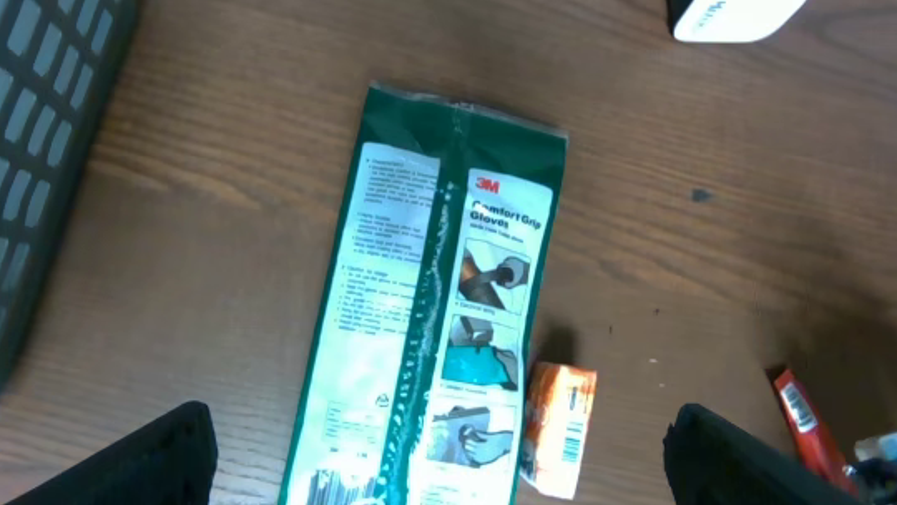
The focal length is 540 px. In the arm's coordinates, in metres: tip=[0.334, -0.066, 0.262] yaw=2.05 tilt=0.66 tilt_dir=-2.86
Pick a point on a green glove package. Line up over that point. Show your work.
Green glove package: pixel (402, 464)
Where the gripper would land: (375, 371)
Error right in the image ≈ 0.018 m
Error up in the image ≈ -0.053 m
Image right, in the arm's axes = (cos(yaw), sin(yaw)) = (cos(2.05), sin(2.05)) = (-0.461, 0.887)
Image up, in the arm's axes = (-sin(yaw), cos(yaw)) = (-0.887, -0.461)
Move = error right × image right + error up × image up = 0.018 × (-0.461, 0.887) + (-0.053) × (-0.887, -0.461) = (0.039, 0.040) m
Goal = tip + move = (0.334, -0.066) + (0.039, 0.040) = (0.373, -0.026) m
Length of the move = √(0.039² + 0.040²) = 0.056 m
Lined up already (within 0.02 m)? 0.056 ≥ 0.02, so no
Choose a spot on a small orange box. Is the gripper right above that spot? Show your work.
Small orange box: pixel (560, 397)
Where the gripper would land: (375, 371)
Error right in the image ≈ 0.110 m
Error up in the image ≈ -0.014 m
Image right, in the arm's axes = (cos(yaw), sin(yaw)) = (cos(2.05), sin(2.05)) = (-0.461, 0.887)
Image up, in the arm's axes = (-sin(yaw), cos(yaw)) = (-0.887, -0.461)
Move = error right × image right + error up × image up = 0.110 × (-0.461, 0.887) + (-0.014) × (-0.887, -0.461) = (-0.038, 0.104) m
Goal = tip + move = (0.334, -0.066) + (-0.038, 0.104) = (0.296, 0.038) m
Length of the move = √((-0.038)² + 0.104²) = 0.111 m
Lined up (within 0.02 m)? 0.111 ≥ 0.02, so no
